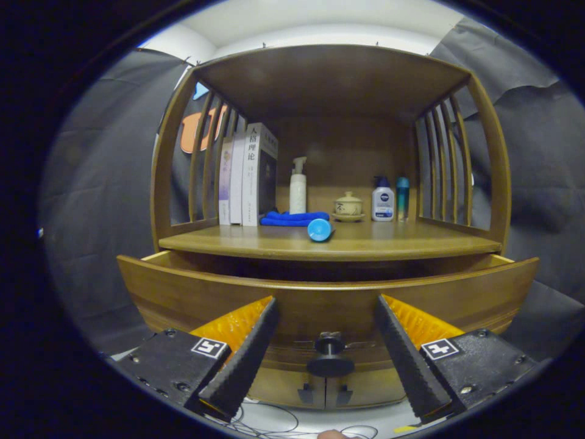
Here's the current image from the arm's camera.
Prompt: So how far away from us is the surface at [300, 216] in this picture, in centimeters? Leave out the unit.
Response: 43.3

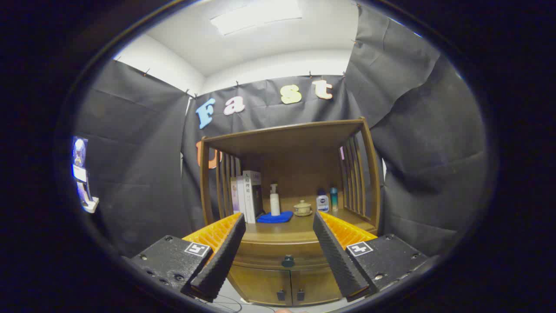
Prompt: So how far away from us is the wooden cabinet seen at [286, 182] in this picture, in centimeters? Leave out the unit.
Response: 91.6

